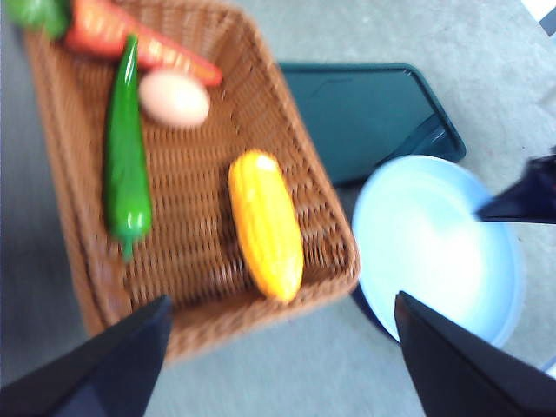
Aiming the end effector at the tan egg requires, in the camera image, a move up.
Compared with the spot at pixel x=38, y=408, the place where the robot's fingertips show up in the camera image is higher.
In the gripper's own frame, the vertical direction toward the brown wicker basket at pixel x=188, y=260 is down.
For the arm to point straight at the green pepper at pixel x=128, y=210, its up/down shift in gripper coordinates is 2.6 centimeters down.
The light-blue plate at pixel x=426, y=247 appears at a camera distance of 43.4 centimeters.
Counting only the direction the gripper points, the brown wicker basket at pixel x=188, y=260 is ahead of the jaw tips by 17.1 centimeters.
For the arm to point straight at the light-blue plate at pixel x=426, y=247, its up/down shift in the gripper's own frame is 12.0 centimeters down.
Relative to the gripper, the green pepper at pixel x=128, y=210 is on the left.
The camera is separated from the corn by 27.4 centimeters.
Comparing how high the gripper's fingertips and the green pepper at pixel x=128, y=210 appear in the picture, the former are lower.
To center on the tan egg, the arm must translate left.
